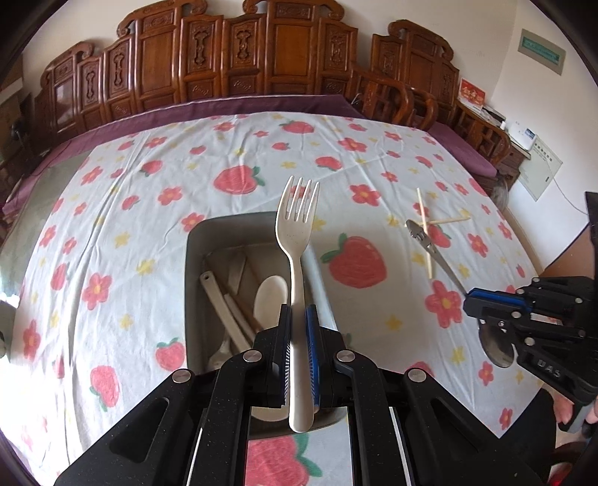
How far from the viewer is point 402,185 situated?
40.1 cm

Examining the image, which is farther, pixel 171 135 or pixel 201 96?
pixel 201 96

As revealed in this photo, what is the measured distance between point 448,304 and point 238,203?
0.331 metres

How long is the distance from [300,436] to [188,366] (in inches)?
4.75

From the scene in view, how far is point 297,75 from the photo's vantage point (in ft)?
3.039

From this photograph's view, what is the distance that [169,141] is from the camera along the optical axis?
42.1 cm

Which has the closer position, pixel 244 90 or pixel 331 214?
pixel 331 214

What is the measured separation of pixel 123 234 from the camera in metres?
0.267

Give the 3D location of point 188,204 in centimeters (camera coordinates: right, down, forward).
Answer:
(-16.6, -7.5, 31.1)

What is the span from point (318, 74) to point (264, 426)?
1352mm

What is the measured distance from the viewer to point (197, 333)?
0.617 ft

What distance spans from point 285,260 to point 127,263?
8.43 inches

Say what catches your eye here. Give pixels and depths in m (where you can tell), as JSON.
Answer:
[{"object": "metal spoon", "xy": [429, 246]}, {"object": "grey utensil box", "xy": [194, 269], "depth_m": 0.219}, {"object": "cream plastic fork", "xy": [296, 232], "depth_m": 0.157}]

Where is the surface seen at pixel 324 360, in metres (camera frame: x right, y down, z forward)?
(0.010, 0.040, 0.080)

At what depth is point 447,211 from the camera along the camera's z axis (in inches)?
14.96

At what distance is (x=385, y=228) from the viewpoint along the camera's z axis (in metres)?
0.325

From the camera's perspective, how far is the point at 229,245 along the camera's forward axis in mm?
267

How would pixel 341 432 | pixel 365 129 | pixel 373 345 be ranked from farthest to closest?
pixel 365 129 > pixel 373 345 > pixel 341 432
